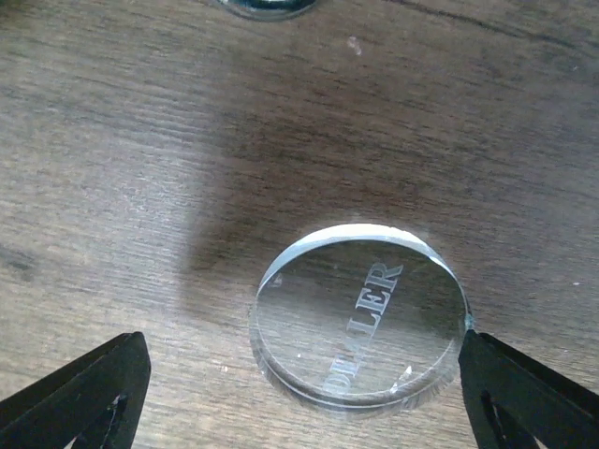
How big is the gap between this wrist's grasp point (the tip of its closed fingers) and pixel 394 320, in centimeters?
2.8

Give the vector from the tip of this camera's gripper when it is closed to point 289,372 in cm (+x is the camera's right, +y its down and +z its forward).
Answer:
(-0.4, 1.2, 1.8)

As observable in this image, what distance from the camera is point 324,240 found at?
0.097 m

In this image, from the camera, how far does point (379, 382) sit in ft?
0.366

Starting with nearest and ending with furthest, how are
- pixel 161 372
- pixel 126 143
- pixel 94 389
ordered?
pixel 94 389 → pixel 126 143 → pixel 161 372

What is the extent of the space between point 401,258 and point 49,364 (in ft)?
0.395

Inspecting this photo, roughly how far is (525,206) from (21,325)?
15.3cm

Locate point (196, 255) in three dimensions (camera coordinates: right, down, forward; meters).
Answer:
(-0.029, 0.009, 0.103)

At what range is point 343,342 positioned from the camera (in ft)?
0.352

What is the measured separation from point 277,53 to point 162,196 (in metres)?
0.047

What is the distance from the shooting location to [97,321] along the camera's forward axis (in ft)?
0.373

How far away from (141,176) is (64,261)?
3.8 centimetres

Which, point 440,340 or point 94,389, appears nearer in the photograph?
point 94,389

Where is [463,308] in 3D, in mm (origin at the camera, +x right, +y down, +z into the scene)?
(46, 23, 101)

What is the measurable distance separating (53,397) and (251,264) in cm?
5.3

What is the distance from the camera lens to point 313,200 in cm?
9.5

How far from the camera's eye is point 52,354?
12.0cm

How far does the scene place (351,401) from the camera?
115 mm

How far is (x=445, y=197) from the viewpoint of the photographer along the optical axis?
92mm

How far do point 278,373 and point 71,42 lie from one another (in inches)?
4.15

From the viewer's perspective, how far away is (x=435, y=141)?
87 millimetres

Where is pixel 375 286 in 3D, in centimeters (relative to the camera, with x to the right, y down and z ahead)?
(2.1, 1.7, 10.0)

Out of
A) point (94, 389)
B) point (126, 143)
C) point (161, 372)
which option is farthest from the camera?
point (161, 372)

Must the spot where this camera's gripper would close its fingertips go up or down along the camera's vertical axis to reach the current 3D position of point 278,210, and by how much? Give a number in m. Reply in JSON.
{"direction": "up", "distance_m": 0.038}

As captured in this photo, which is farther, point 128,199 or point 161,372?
point 161,372

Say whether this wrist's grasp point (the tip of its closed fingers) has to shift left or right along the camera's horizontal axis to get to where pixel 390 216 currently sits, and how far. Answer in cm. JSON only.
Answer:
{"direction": "right", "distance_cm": 2.3}

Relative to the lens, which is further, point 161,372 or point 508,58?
point 161,372
